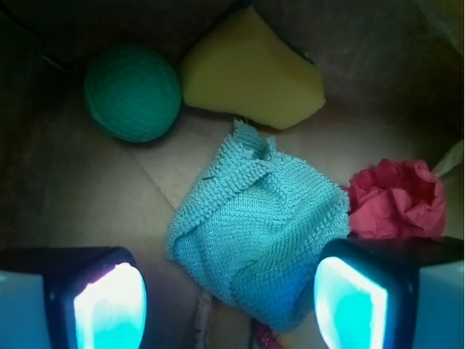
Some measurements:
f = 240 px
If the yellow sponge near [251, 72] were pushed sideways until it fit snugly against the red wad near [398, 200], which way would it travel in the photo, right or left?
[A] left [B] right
B
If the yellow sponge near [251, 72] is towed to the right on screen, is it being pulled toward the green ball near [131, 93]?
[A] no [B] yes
A
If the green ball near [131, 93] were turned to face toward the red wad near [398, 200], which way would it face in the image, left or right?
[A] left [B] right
B
